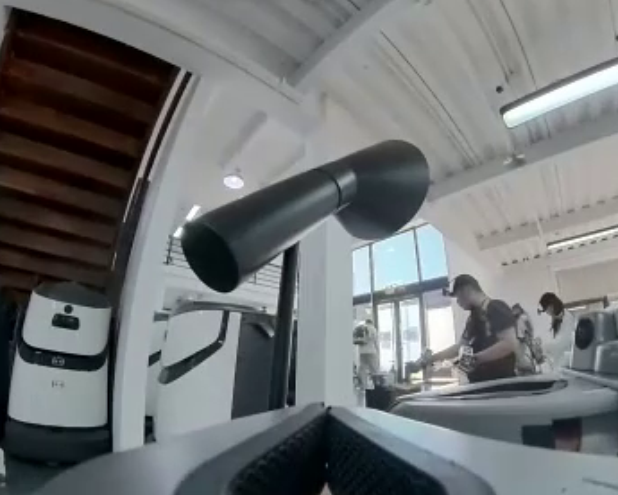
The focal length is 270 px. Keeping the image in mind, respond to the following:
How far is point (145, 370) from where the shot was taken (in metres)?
0.929

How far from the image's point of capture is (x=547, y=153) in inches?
75.85

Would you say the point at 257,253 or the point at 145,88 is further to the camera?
the point at 145,88

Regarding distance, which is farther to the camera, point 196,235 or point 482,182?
point 482,182

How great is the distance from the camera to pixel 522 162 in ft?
6.039

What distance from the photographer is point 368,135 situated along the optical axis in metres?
2.229

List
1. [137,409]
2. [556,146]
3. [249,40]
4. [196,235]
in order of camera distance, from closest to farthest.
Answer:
[196,235], [137,409], [249,40], [556,146]

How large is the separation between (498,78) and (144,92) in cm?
246.5

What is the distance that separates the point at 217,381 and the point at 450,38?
2.324 meters

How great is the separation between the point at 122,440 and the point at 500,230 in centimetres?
483.7

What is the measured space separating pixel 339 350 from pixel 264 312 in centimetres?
52.9

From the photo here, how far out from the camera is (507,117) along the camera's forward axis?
149.7 centimetres

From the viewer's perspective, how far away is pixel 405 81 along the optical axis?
1755 millimetres

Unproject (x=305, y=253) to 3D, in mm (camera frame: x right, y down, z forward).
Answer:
(-21, 35, 1551)

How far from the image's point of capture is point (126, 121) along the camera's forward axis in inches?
64.57

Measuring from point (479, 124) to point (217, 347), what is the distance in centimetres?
259.9

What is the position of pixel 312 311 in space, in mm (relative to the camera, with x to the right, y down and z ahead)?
(17, 329, 1369)

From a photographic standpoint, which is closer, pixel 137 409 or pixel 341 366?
pixel 137 409

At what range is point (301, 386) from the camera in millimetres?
1257

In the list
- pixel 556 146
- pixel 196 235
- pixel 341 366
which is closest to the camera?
pixel 196 235

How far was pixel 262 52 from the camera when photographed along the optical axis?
5.084 feet

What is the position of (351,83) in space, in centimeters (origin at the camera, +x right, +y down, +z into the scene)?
(29.9, -119.8, 181.8)

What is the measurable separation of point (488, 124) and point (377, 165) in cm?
245.8
